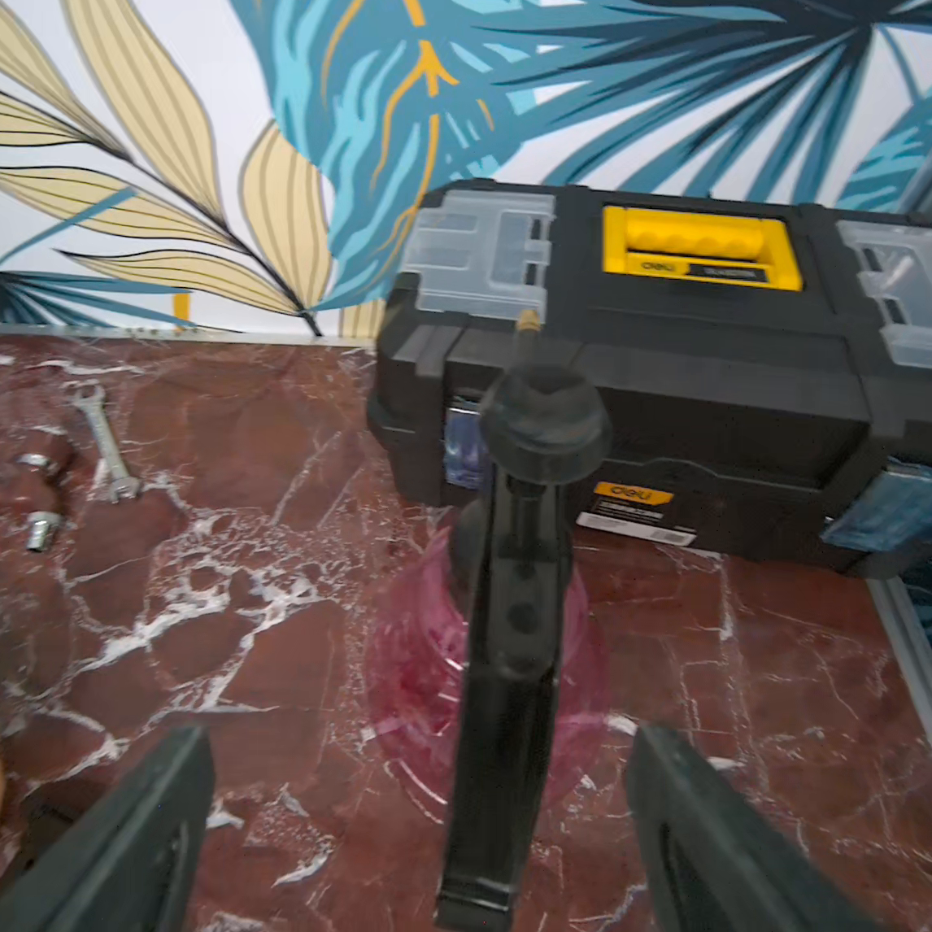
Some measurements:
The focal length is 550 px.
L/R offset to the black-and-yellow toolbox at (834, 370) - Right: 232 mm
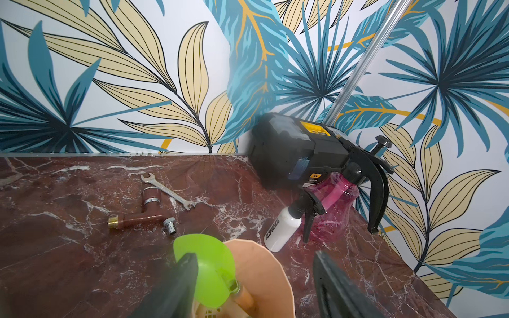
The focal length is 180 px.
L/R offset to the leaf-shaped trowel at (218, 284) - Left: 45 mm
